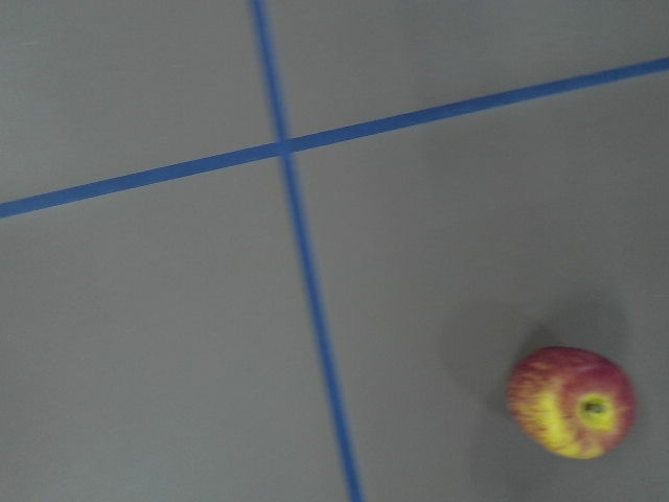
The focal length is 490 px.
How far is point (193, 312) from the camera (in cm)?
34.4
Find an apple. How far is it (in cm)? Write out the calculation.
Pixel: (570, 397)
Edges: (554, 452), (587, 350)
Apparent span = sqrt((587 - 554)**2 + (452 - 350)**2) = 107 px
Physical span ~ 7.0 cm
Distance = focal length * physical span / apparent span = 490 * 7.0 / 107 = 32.1 cm
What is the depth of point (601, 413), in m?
0.310
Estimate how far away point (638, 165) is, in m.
0.361
